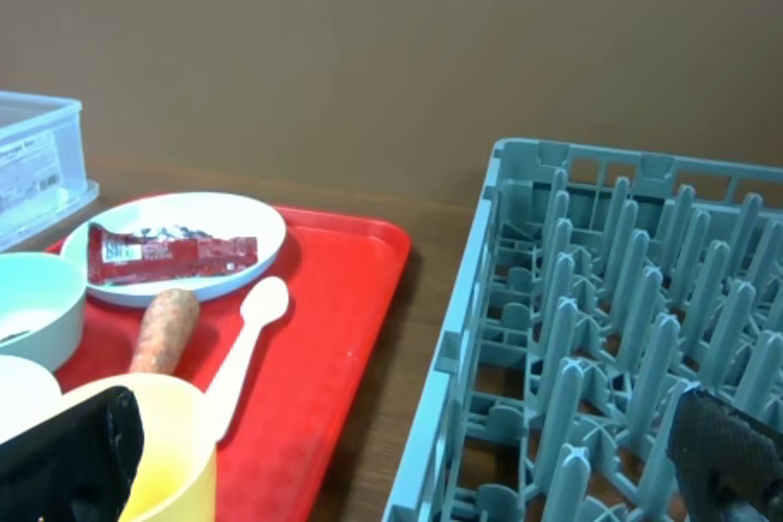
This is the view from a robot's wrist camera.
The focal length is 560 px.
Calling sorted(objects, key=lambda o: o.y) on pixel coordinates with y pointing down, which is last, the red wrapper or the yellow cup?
the yellow cup
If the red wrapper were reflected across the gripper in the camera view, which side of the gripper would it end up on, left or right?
right
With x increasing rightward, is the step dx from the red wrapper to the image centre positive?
yes
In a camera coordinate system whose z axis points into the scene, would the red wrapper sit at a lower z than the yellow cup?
no
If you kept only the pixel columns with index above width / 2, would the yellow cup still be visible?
no
